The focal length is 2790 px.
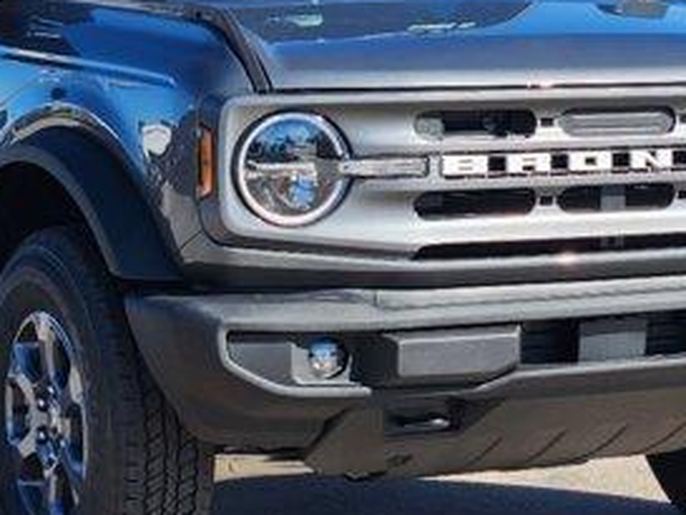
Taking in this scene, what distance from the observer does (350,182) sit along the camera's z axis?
569cm

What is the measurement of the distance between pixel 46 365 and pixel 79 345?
26cm

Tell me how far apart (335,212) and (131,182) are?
0.50 m

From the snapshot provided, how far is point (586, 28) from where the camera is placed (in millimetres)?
6126

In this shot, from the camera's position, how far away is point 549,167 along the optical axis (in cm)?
584

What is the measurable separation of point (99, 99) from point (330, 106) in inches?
24.8

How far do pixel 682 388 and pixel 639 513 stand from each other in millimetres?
1497

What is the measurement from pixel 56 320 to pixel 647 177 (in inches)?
52.1

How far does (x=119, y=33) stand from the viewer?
20.1 feet

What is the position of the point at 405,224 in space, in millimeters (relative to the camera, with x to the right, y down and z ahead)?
(129, -67, 5714)

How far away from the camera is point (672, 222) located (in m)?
5.99

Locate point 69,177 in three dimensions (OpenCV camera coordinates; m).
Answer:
(-0.59, -0.17, 6.03)

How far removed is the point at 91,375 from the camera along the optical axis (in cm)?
591

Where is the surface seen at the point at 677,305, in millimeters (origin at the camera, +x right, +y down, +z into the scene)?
(705, 100, 5911)

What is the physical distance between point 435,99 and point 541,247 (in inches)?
16.0

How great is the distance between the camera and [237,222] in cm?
563

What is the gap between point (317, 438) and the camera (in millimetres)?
5809

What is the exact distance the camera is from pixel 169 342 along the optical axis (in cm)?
565
